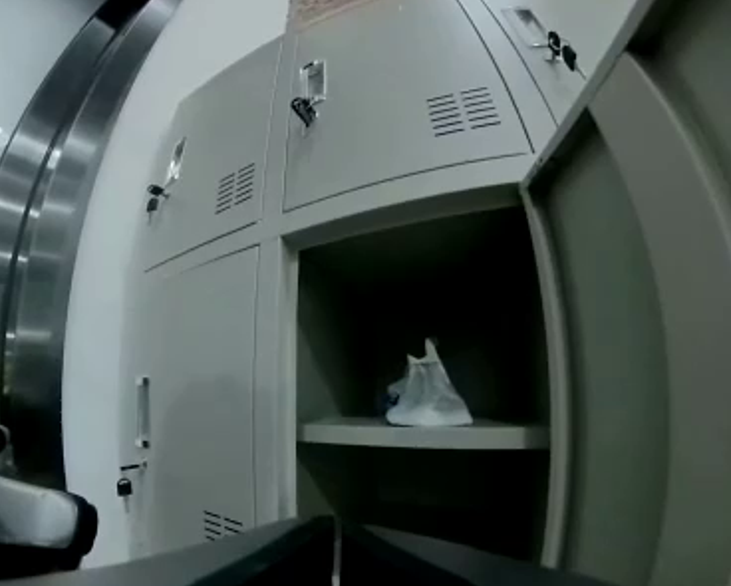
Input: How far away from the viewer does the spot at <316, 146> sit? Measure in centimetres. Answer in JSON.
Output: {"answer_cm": 35.8}
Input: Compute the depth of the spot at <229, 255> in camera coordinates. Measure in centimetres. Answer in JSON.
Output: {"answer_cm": 36.0}
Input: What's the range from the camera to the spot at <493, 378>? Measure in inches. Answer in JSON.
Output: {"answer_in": 22.1}
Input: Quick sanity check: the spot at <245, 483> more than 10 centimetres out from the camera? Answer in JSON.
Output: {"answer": true}
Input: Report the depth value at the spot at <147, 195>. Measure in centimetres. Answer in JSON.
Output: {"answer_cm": 51.2}
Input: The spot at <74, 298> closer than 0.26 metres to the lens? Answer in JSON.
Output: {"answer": false}
